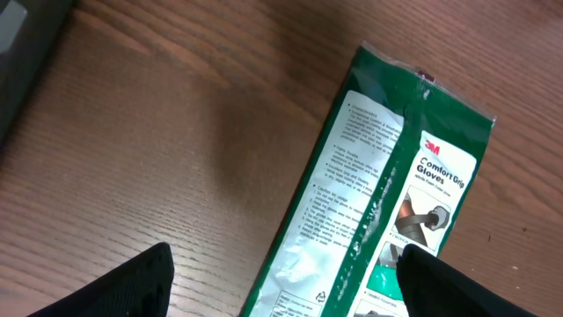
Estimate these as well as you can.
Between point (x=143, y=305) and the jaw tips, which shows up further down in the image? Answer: point (x=143, y=305)
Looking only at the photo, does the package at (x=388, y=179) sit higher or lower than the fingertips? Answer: higher
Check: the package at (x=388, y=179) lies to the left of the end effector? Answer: no
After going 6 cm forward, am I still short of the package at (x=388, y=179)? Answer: yes
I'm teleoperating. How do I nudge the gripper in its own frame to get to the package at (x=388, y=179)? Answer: 8.2 cm to the right; 4.0 cm down; 12.3 cm forward
